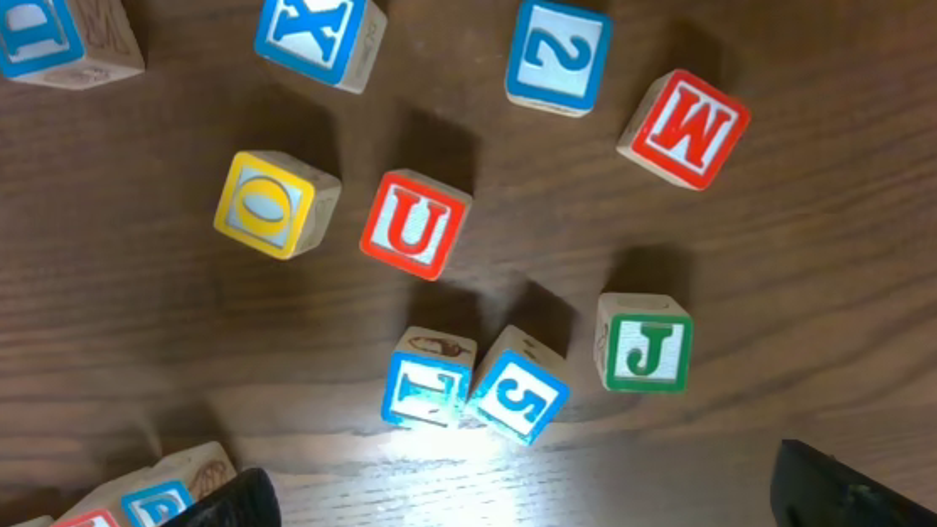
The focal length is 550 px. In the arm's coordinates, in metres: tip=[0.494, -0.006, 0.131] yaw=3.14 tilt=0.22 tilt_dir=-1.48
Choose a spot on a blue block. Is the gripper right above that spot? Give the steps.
Blue block: pixel (521, 396)
Spot straight below the gripper: (515, 315)
Gap right in the picture ≈ 0.003 m
Gap up in the picture ≈ -0.025 m
Picture right, in the arm's axes = (cos(yaw), sin(yaw)) = (cos(3.14), sin(3.14)) = (-1.000, 0.002)
Picture up, in the arm's axes = (-sin(yaw), cos(yaw)) = (-0.002, -1.000)
Move = gap right × picture right + gap up × picture up = 0.003 × (-1.000, 0.002) + (-0.025) × (-0.002, -1.000) = (-0.003, 0.025) m
Goal = tip + move = (0.494, -0.006) + (-0.003, 0.025) = (0.491, 0.019) m
Distance to move = √((-0.003)² + 0.025²) = 0.025 m
Lined up (within 0.02 m)? 0.025 ≥ 0.02, so no
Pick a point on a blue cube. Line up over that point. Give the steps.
Blue cube: pixel (319, 36)
Spot straight below the gripper: (515, 315)
Gap right in the picture ≈ -0.063 m
Gap up in the picture ≈ 0.100 m
Picture right, in the arm's axes = (cos(yaw), sin(yaw)) = (cos(3.14), sin(3.14)) = (-1.000, 0.002)
Picture up, in the arm's axes = (-sin(yaw), cos(yaw)) = (-0.002, -1.000)
Move = gap right × picture right + gap up × picture up = -0.063 × (-1.000, 0.002) + 0.100 × (-0.002, -1.000) = (0.063, -0.100) m
Goal = tip + move = (0.494, -0.006) + (0.063, -0.100) = (0.557, -0.106) m
Distance to move = √(0.063² + (-0.100)²) = 0.118 m
Already lined up (within 0.02 m)? 0.118 ≥ 0.02, so no
